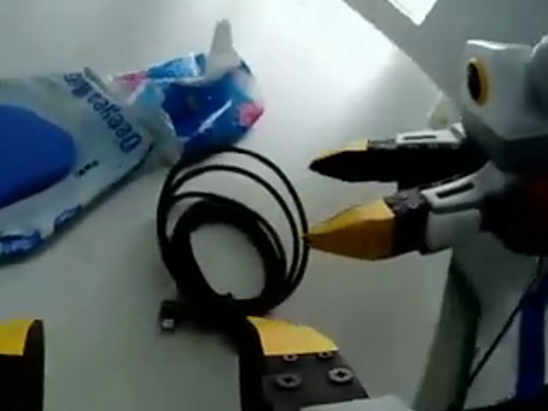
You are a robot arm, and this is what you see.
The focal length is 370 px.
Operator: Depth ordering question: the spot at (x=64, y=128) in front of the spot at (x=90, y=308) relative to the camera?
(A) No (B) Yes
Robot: A
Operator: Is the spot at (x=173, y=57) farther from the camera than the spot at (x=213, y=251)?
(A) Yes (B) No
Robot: A
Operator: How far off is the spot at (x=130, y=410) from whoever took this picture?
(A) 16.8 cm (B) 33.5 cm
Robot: A
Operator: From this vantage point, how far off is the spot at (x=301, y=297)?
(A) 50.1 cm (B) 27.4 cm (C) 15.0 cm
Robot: B
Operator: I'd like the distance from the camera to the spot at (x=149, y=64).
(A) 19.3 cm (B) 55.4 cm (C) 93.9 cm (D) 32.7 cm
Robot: D
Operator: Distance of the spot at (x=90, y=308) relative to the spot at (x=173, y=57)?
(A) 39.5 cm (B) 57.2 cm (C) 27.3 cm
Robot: C
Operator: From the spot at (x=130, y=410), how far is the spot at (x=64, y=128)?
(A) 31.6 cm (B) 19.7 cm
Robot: B
